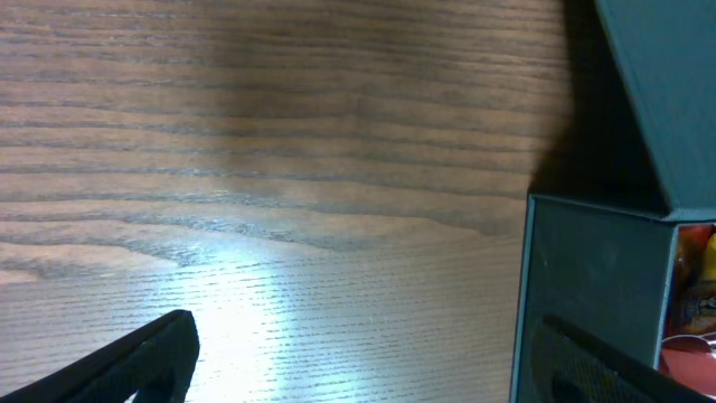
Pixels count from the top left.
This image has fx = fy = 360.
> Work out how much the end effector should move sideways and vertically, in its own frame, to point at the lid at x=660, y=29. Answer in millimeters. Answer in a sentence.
Shift 133 mm to the right and 71 mm up.
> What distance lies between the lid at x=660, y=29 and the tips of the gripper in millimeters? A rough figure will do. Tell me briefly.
My estimate: 185 mm.
